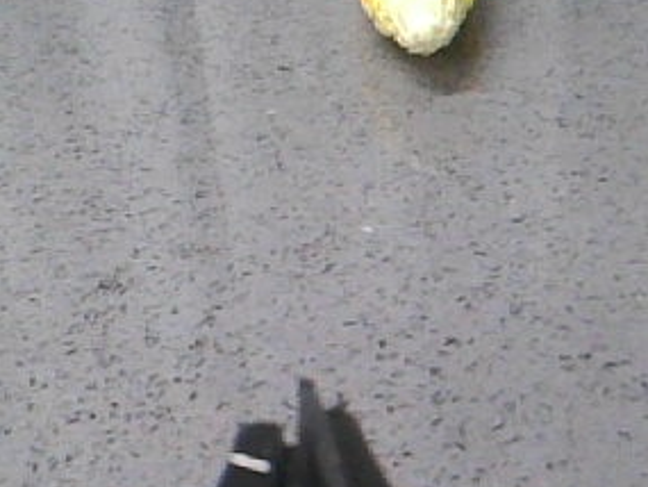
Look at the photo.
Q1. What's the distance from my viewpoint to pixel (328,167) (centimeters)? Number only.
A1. 31.9

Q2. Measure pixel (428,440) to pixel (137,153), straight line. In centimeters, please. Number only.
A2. 15.3

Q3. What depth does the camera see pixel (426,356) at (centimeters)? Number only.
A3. 24.3

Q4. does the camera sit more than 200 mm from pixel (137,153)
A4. Yes.

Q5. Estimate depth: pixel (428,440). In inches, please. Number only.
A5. 8.7

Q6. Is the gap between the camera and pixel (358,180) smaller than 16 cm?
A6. No.

